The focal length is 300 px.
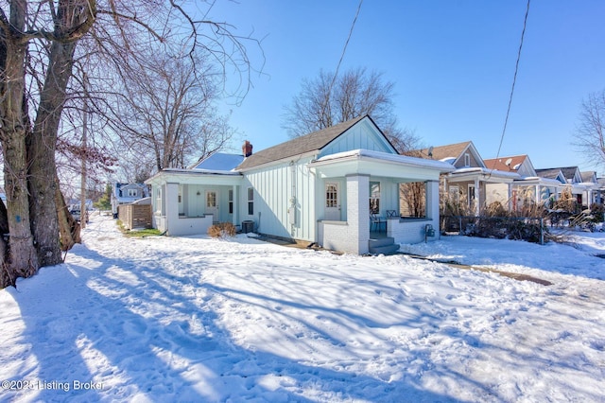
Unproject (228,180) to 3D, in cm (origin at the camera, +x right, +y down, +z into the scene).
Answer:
(-414, -119, 1645)

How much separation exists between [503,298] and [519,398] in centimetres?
317

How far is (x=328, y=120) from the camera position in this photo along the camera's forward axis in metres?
30.2

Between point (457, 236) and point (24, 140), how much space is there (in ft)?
48.6

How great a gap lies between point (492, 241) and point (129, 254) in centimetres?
1311

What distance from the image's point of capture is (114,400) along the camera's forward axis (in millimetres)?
2482

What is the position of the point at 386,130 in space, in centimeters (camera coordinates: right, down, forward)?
(788, -672, 2780)

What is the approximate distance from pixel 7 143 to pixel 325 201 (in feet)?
29.7

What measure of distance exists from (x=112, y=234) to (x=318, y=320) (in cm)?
1665

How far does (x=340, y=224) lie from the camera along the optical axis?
1023 centimetres

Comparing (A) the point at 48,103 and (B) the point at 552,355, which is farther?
(A) the point at 48,103

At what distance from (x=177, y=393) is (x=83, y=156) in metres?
6.66

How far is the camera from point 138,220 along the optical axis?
66.4 feet

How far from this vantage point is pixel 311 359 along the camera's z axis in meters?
3.26

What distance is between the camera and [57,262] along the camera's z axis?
6.72 m

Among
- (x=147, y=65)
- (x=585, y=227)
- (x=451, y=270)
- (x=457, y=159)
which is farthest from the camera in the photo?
(x=457, y=159)

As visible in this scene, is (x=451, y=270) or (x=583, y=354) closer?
(x=583, y=354)

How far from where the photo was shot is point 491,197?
76.7 ft

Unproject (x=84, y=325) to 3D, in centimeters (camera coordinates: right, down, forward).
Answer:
(-291, 166, 394)

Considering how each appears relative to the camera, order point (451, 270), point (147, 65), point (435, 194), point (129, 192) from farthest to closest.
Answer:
1. point (129, 192)
2. point (435, 194)
3. point (451, 270)
4. point (147, 65)

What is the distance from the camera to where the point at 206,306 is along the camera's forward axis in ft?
15.4

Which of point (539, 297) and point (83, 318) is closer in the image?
point (83, 318)

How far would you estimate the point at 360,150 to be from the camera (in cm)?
941
